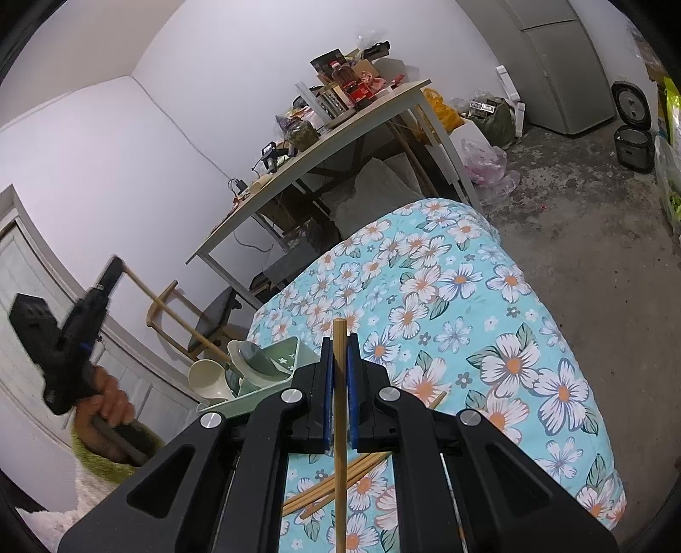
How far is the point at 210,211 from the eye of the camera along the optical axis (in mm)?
1942

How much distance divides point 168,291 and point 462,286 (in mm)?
1616

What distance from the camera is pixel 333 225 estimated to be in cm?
136.3

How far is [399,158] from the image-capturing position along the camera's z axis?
1.242 m

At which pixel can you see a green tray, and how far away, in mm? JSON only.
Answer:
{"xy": [256, 391], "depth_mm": 228}

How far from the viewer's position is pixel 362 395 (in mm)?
80

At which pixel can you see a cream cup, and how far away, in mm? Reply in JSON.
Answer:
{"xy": [211, 377], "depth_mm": 332}

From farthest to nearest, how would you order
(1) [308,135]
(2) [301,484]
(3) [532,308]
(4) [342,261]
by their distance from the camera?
(1) [308,135] → (4) [342,261] → (2) [301,484] → (3) [532,308]

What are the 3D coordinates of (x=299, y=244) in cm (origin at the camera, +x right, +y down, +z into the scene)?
(-18.2, -17.3, 122.1)

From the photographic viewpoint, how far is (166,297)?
136.9cm

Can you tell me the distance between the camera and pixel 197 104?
1708 millimetres

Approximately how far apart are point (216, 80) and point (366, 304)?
233.7 cm

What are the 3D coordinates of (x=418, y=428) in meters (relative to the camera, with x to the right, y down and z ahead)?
(0.023, 0.041, 0.062)

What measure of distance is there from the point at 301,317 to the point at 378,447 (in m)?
0.487

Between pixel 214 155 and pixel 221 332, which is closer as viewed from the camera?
pixel 221 332

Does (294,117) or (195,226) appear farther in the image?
(195,226)

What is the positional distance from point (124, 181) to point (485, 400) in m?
2.172

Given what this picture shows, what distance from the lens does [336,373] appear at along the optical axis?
0.351 ft

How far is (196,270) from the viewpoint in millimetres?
1650

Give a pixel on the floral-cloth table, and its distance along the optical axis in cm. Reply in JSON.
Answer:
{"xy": [490, 340], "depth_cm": 25.1}
